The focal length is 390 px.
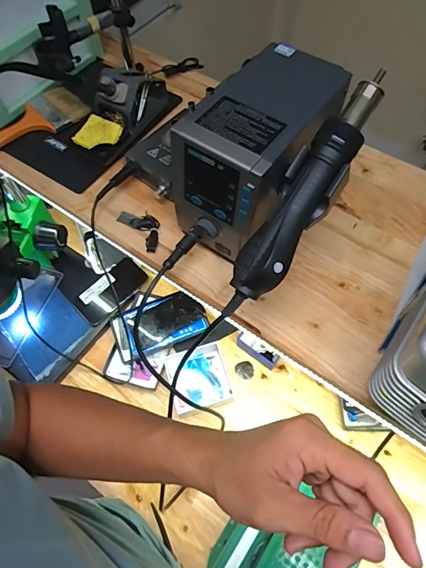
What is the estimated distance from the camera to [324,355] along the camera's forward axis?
0.43 meters

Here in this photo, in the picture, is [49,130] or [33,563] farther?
[49,130]

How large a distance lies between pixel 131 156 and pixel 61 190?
0.368ft

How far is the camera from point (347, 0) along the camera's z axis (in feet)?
4.63

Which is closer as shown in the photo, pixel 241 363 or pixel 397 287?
pixel 397 287

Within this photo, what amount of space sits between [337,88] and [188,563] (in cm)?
65.7

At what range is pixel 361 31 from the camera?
1528 mm

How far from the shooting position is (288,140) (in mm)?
362

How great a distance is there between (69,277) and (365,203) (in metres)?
0.56

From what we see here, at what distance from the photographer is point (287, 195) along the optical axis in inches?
14.80

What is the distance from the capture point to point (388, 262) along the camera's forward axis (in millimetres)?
483

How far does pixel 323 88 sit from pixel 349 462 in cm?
34.2

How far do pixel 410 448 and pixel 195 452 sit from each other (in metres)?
0.53

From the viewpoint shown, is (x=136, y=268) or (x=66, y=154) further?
(x=136, y=268)

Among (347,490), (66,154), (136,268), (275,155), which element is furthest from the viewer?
(136,268)

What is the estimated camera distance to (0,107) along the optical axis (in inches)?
22.44

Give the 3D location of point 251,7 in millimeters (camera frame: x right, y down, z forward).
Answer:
(136, -980, 1341)

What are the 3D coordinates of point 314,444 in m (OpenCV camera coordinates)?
(0.060, 0.095, 0.234)

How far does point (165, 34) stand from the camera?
3.599ft

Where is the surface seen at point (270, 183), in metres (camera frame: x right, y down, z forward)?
(0.057, -0.099, 0.380)

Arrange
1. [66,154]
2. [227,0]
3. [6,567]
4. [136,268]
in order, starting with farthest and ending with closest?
1. [227,0]
2. [136,268]
3. [66,154]
4. [6,567]

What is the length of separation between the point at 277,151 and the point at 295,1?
55.48 inches

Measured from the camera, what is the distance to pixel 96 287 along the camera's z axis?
0.76 m
